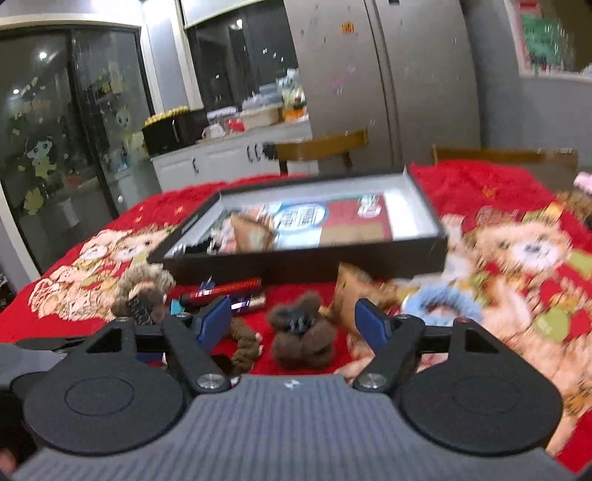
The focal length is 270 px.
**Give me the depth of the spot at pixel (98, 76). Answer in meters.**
~1.495 m

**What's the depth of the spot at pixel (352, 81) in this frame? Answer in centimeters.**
~119.2 cm

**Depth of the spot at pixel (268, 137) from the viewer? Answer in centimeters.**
~178.2 cm

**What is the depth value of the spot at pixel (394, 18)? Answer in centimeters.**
~97.6 cm

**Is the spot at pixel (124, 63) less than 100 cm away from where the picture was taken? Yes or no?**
No

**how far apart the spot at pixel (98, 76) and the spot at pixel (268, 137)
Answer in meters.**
~1.516 m

